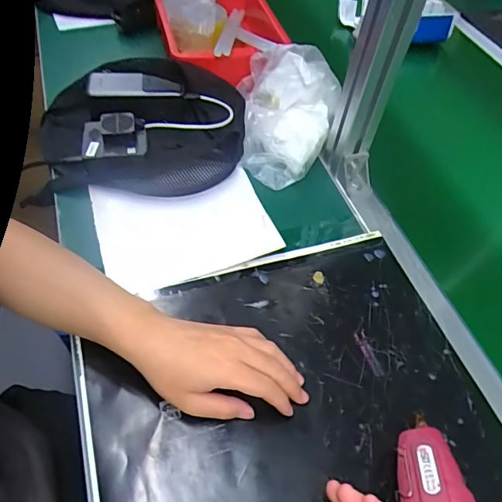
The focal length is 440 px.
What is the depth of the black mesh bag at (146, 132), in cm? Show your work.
Endpoints: (23, 165), (242, 148)
True size ≈ 30.0 cm
Size in the image = √((242 - 23)² + (165 - 148)²) = 220 px
Depth = focal length × true size / size in the image = 440 × 30.0 / 220 = 60.0 cm
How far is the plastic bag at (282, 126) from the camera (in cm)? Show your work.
Endpoints: (286, 44), (285, 187)
True size ≈ 19.4 cm
Size in the image = √((286 - 285)² + (187 - 44)²) = 143 px
Depth = focal length × true size / size in the image = 440 × 19.4 / 143 = 59.7 cm
